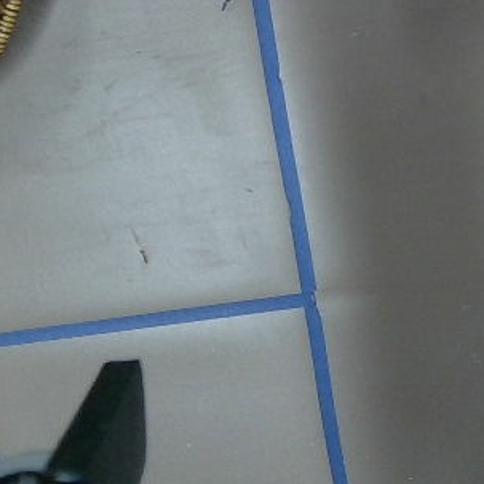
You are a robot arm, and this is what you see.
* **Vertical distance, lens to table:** 44.0 centimetres
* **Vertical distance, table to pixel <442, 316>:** 0.0 centimetres
